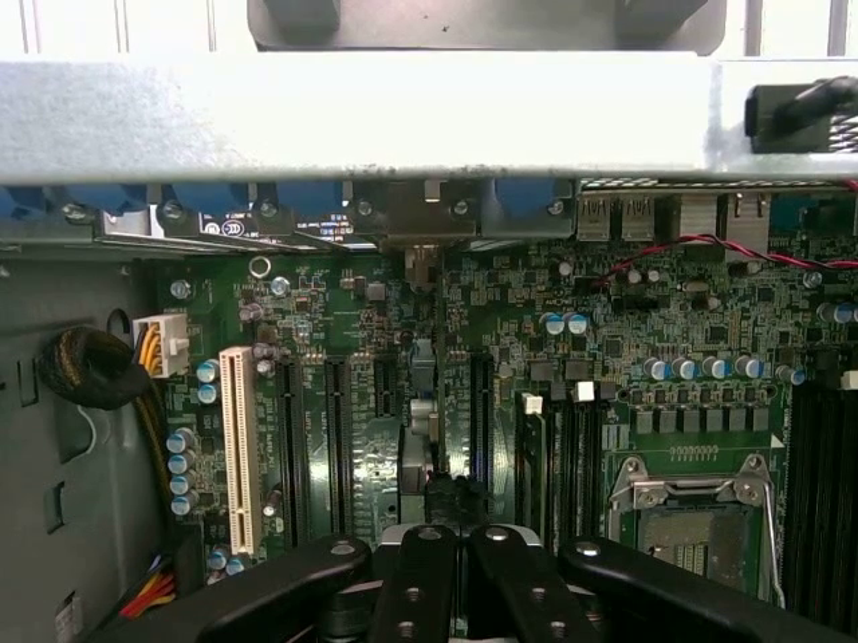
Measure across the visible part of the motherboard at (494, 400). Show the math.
Physical size ≈ 27.4 cm
Endpoints: (166, 404), (791, 398)
Size in pixels = √((791 − 166)² + (404 − 398)²) = 625 px
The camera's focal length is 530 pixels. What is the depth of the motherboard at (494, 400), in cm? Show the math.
Distance from the camera = focal length × physical size ÷ size in pixels = 530 × 27.4 ÷ 625 = 23.2 cm
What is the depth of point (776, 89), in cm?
7.2
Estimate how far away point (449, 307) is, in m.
0.23
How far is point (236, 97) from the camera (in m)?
0.07
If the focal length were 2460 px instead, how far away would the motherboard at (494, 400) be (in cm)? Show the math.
Distance from the camera = focal length × physical size ÷ size in pixels = 2460 × 27.4 ÷ 625 = 107.8 cm
